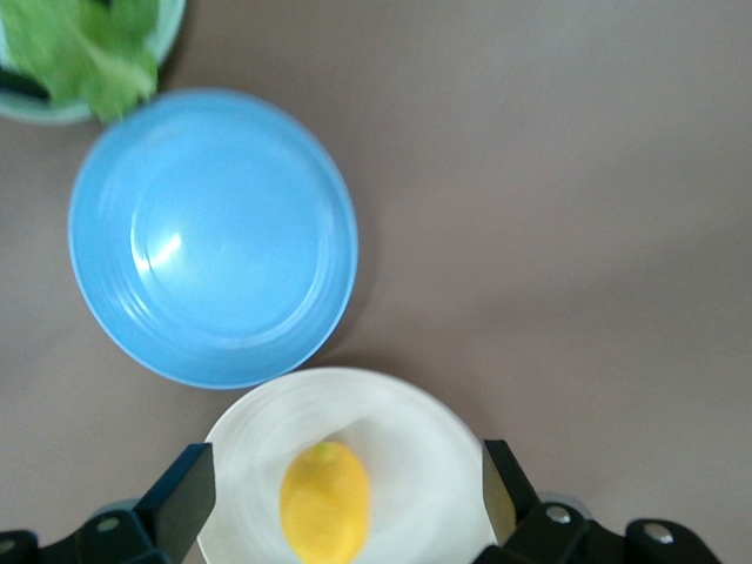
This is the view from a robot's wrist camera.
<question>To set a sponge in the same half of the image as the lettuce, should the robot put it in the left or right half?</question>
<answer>left</answer>
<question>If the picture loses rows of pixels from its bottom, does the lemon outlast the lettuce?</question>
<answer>no</answer>
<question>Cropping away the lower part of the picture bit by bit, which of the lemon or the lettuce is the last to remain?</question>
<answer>the lettuce</answer>
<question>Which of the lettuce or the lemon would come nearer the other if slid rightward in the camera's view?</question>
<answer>the lettuce</answer>
